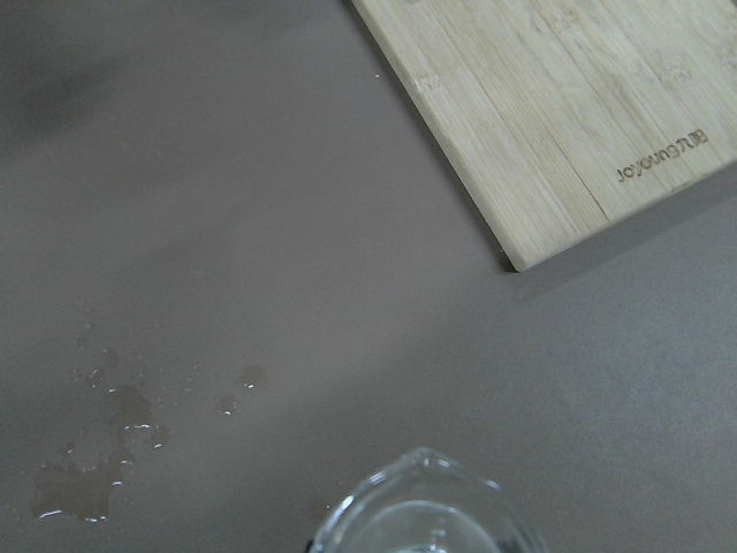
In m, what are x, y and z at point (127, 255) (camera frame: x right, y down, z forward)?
(-0.162, -0.013, 0.355)

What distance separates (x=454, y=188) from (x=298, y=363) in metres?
0.16

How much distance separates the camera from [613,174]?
0.35 m

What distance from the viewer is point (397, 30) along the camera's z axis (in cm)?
38.0

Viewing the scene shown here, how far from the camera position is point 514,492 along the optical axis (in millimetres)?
314

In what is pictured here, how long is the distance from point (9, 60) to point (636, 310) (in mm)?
481

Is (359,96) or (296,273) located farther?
(359,96)

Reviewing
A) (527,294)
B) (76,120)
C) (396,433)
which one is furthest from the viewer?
(76,120)

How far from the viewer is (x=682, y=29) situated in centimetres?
37.7

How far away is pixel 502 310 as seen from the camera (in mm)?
343

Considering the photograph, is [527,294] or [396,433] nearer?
[396,433]

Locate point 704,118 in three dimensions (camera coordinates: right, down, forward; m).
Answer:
(0.226, -0.106, 0.358)

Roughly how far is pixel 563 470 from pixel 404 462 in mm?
95

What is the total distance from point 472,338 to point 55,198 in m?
0.30

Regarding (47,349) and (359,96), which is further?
(359,96)

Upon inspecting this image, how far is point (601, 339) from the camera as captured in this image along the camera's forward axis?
0.34m

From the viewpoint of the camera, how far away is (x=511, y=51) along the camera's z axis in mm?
374

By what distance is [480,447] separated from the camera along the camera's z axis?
321 millimetres

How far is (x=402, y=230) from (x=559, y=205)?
102 millimetres

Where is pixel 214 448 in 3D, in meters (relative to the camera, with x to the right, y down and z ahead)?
(-0.094, 0.105, 0.322)

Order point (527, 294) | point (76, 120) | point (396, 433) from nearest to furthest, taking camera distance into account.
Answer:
1. point (396, 433)
2. point (527, 294)
3. point (76, 120)

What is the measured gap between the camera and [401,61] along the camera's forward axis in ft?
1.23

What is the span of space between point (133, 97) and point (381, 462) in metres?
0.31
